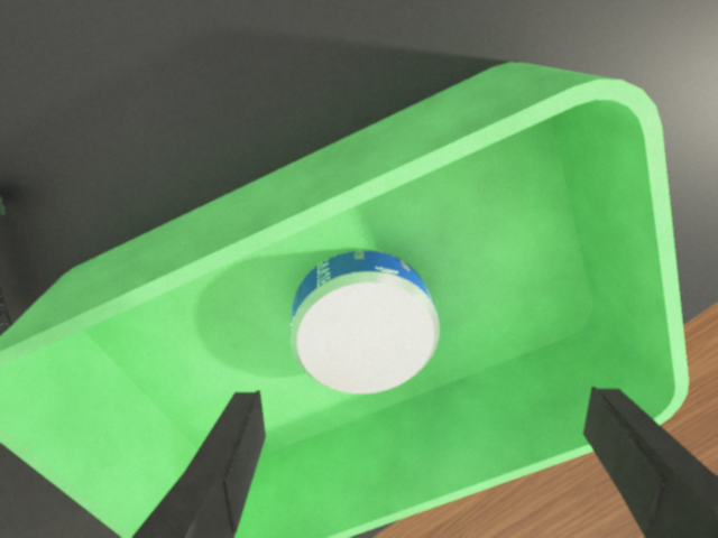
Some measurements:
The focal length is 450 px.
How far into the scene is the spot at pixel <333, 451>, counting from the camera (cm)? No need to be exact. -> about 31 cm
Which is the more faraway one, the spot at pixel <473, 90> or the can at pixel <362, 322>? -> the can at pixel <362, 322>
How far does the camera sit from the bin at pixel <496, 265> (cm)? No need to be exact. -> about 28 cm
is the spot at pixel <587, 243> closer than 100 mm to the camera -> no
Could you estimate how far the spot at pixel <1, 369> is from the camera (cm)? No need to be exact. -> about 21 cm
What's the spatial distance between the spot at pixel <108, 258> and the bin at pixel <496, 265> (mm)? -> about 221 mm
